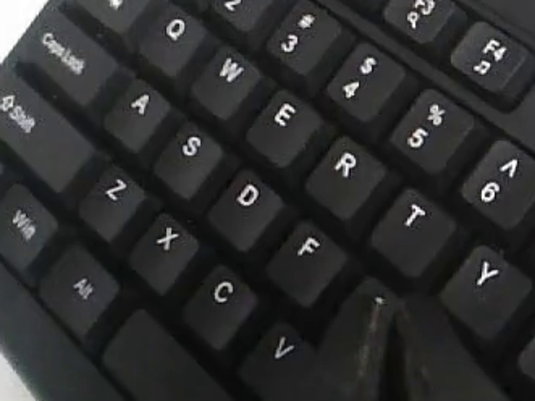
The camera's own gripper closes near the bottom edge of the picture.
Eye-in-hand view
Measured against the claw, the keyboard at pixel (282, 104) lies left.
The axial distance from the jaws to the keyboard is 71 mm.
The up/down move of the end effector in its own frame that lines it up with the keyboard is 26 mm up.
